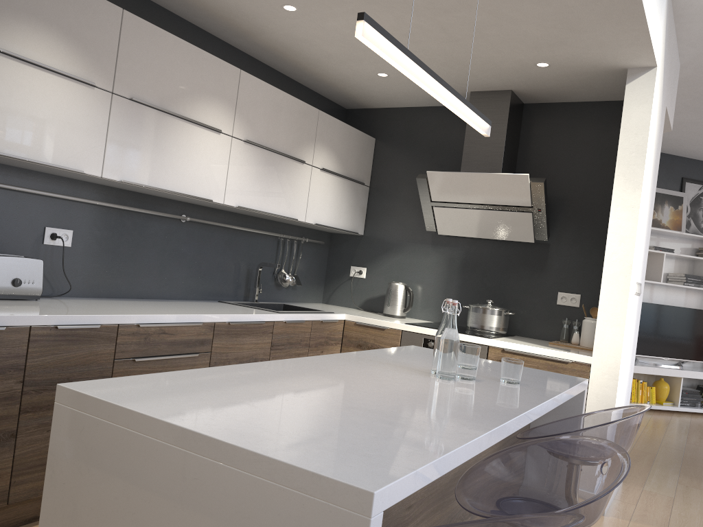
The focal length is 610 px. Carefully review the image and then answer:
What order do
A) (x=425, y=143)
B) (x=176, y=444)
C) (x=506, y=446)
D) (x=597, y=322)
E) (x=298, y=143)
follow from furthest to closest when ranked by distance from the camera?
(x=425, y=143) > (x=298, y=143) > (x=597, y=322) > (x=506, y=446) > (x=176, y=444)

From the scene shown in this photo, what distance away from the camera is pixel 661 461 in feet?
15.3

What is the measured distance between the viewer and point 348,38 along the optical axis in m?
3.54

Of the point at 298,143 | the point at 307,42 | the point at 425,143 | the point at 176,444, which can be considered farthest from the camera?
the point at 425,143

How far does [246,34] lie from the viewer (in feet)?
12.1

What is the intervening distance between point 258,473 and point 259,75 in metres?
3.56

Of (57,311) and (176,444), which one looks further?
(57,311)

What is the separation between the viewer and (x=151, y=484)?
1164 millimetres

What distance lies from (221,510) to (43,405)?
1.66m

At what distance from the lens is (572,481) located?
1.77 m

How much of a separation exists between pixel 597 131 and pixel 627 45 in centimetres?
99

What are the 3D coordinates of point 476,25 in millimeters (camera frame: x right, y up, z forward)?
(646, 1227, 3139)

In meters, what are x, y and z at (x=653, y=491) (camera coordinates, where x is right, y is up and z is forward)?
(1.93, -1.46, 3.89)

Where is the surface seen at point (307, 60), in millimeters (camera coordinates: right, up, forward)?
(-292, 1339, 4019)

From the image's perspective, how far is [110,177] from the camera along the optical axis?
2.87 metres

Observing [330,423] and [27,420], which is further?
[27,420]

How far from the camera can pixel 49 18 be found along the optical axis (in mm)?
2544

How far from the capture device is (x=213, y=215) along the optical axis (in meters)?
3.92

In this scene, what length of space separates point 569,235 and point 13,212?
3315 mm

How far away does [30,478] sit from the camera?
7.82 feet

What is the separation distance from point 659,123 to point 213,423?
11.7ft

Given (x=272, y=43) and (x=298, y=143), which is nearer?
(x=272, y=43)

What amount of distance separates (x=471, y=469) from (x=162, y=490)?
1.00 m
